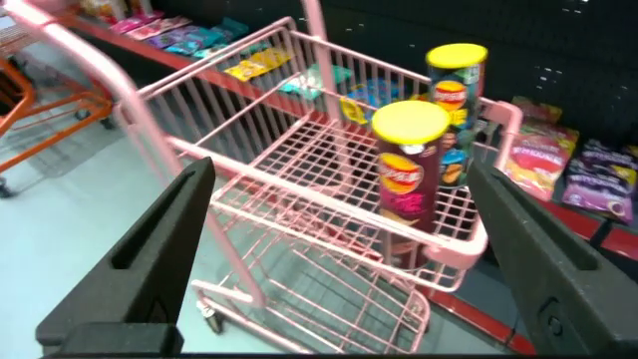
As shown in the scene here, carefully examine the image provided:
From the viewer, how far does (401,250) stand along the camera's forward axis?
0.38 metres

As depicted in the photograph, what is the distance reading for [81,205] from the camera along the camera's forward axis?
1.39m

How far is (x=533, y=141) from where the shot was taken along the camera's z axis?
0.71m

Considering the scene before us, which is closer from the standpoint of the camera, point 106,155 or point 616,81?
point 616,81

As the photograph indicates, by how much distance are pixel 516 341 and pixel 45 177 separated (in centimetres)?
199.5

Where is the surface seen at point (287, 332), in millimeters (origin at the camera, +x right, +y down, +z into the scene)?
(-94, 449, 965)

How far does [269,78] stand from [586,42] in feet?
2.58

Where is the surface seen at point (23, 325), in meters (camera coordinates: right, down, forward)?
(-0.982, 0.479, 1.070)

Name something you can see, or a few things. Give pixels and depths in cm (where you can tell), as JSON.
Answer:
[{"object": "cart", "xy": [298, 189]}, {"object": "maroon can", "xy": [409, 175], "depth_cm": 30.2}, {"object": "multicoloured can", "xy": [458, 95], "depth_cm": 42.1}]

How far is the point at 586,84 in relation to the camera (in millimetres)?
739

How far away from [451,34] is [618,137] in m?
0.46

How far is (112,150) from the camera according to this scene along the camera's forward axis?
162.2 cm

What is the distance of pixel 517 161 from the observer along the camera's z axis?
690 millimetres

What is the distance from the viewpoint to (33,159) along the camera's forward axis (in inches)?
63.56

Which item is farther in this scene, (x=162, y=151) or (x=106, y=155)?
(x=106, y=155)

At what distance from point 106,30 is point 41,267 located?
39.67 inches

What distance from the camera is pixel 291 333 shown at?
96.2 centimetres

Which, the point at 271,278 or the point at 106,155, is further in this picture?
the point at 106,155
